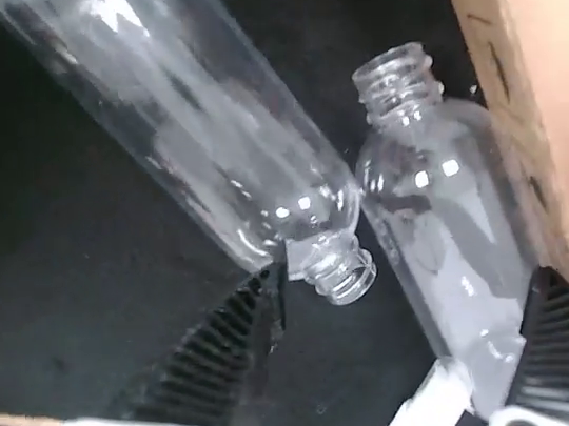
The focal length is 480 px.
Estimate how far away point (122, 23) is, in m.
0.107
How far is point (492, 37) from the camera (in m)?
0.106
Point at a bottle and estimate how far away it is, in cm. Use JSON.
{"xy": [434, 206], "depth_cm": 11.8}
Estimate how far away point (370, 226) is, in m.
0.159
